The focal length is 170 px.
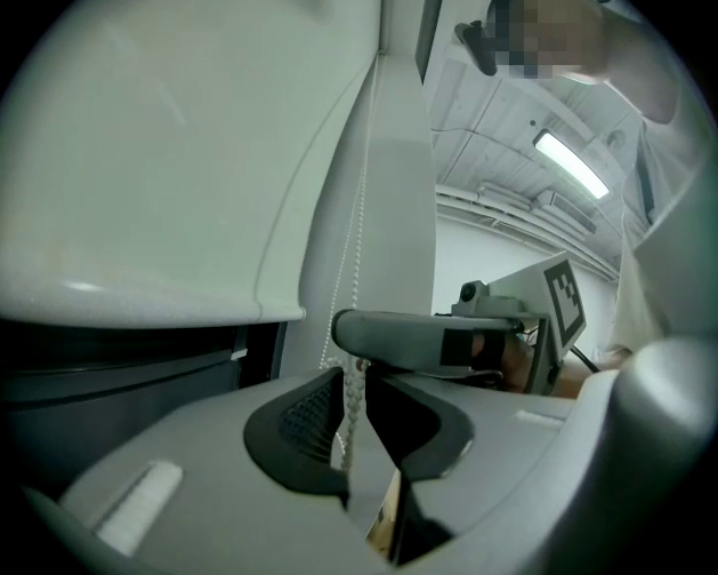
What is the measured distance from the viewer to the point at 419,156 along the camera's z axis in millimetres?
319

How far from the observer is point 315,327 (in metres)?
0.265

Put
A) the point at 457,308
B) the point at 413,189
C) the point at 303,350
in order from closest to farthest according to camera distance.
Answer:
the point at 457,308
the point at 303,350
the point at 413,189

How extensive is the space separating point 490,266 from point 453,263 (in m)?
0.568

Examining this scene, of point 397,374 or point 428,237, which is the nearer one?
point 397,374

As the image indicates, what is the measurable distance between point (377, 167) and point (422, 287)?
262mm

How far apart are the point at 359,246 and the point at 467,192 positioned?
193.5 centimetres

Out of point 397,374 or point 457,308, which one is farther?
point 457,308

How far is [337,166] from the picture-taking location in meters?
0.316

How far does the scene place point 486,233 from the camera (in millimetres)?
2016

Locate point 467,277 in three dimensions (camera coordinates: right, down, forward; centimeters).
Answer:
(136.4, -12.7, 196.4)

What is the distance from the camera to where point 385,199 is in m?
0.301

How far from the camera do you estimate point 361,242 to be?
11.30 inches

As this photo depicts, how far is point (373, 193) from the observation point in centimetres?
30.3

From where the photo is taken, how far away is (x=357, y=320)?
10.1cm

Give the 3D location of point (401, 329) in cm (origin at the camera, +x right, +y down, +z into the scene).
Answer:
(2.3, 2.3, 9.0)

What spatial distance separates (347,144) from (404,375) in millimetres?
450

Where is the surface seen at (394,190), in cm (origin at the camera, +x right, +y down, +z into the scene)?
(6.9, -18.8, 30.4)

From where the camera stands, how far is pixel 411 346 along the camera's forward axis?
8.3 centimetres

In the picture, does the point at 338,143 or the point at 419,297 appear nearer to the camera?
the point at 419,297

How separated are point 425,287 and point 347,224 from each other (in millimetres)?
171

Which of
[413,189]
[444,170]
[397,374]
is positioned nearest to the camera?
[397,374]

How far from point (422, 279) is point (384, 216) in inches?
5.14
